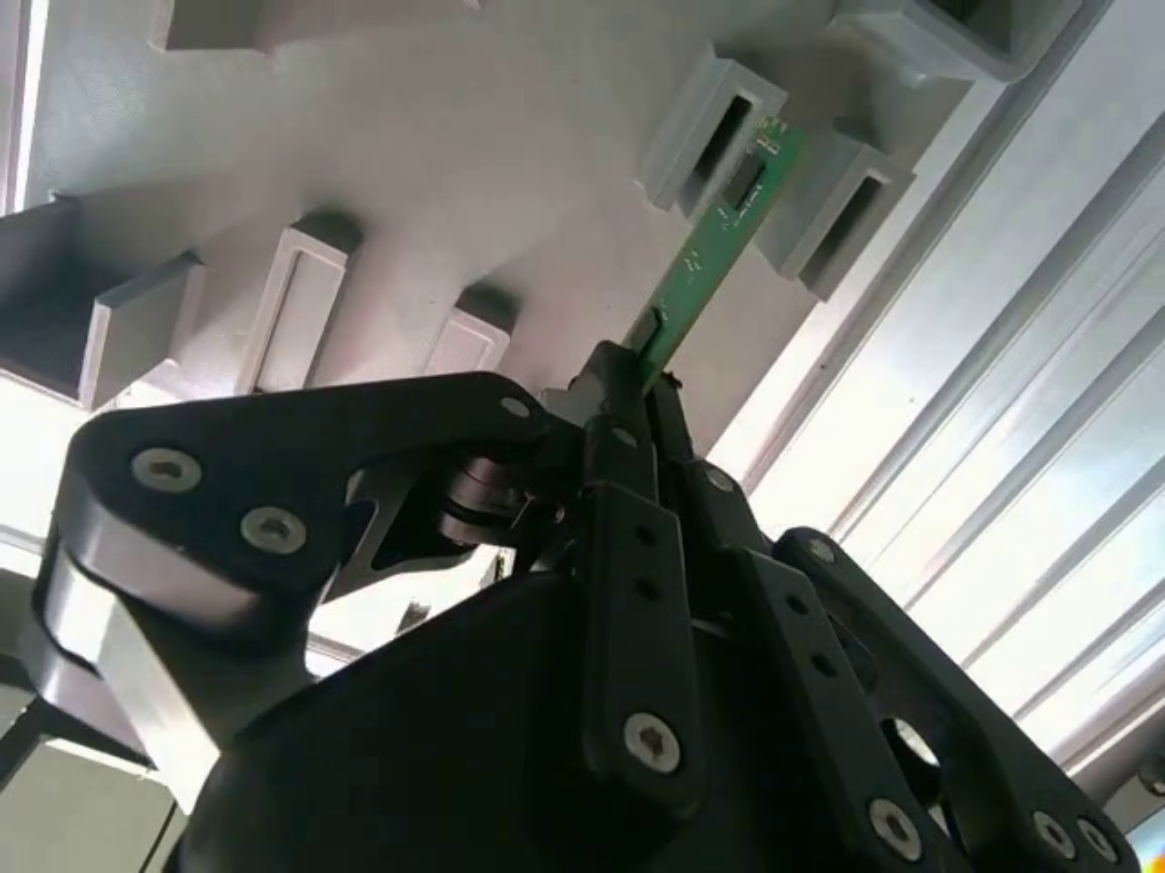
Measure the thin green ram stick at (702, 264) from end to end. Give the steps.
Real size ≈ 5.7 cm
Edges: (639, 364), (790, 128)
Size in the image = √((790 − 639)² + (364 − 128)²) = 280 px
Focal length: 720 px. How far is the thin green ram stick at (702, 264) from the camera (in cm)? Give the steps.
Depth = focal length × real size / size in the image = 720 × 5.7 / 280 = 14.7 cm
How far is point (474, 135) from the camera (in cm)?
18.4
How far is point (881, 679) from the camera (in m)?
0.105
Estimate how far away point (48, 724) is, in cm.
108.0
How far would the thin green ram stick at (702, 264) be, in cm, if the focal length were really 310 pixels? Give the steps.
Depth = focal length × real size / size in the image = 310 × 5.7 / 280 = 6.3 cm
